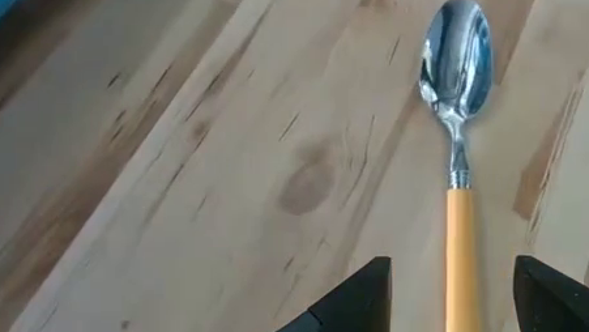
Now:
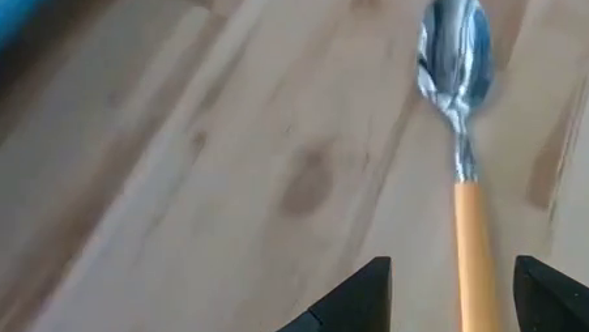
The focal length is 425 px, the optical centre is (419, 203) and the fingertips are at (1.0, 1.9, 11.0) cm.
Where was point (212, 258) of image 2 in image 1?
[207, 252]
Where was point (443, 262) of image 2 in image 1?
[430, 265]
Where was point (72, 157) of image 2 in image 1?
[70, 138]
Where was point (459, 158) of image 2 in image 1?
[453, 165]
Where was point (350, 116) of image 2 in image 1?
[352, 116]
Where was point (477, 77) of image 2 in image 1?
[477, 89]
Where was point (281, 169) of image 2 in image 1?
[280, 165]
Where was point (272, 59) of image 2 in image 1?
[279, 51]
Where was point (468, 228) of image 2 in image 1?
[458, 233]
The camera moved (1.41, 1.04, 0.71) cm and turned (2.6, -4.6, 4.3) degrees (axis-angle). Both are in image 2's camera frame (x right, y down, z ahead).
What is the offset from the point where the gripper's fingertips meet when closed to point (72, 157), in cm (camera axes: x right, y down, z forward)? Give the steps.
Match in image 1: (70, 138)
Lens distortion: small
With the camera's turn undone = (70, 138) rotated by (-2.6, 4.6, -4.3) degrees = (122, 184)
Parallax in x = 122 − 72 = 50 px
Pixels from centre = 122 − 419 = -297 px
Depth = (focal length × move right − pixels from centre × move ahead) ÷ parallax = (425 × 1.41 − (-297) × 0.71) ÷ 50 = (599.25 − (-210.87)) ÷ 50 = 810.12 ÷ 50 = 16.2 cm
Right of the camera ≈ -13.4 cm
Down from the camera ≈ -1.8 cm
From the fingertips = (right, down, depth) − fingertips = (-13.4, -1.8, 16.2) − (1.0, 1.9, 11.0) = (-14.4, -3.7, 5.2) cm
Between the fingers? no
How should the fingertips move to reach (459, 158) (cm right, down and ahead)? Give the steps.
Match in image 1: (453, 165)
Lens distortion: small
With the camera's turn undone = (453, 165) rotated by (-2.6, 4.6, -4.3) degrees = (485, 180)
Parallax in x = 485 − 459 = 26 px
Pixels from centre = 485 − 419 = 66 px
Depth = (focal length × move right − pixels from centre × move ahead) ÷ parallax = (425 × 1.41 − 66 × 0.71) ÷ 26 = (599.25 − 46.86) ÷ 26 = 552.39 ÷ 26 = 21.2 cm
Right of the camera = (x − centre x) × depth ÷ focal length = (459 − 419) × 21.2 ÷ 425 = 2.0 cm
Down from the camera = (y − centre y) × depth ÷ focal length = (158 − 203) × 21.2 ÷ 425 = -2.2 cm
From the fingertips = (right, down, depth) − fingertips = (2.0, -2.2, 21.2) − (1.0, 1.9, 11.0) = (1.0, -4.1, 10.2) cm
Between the fingers? no
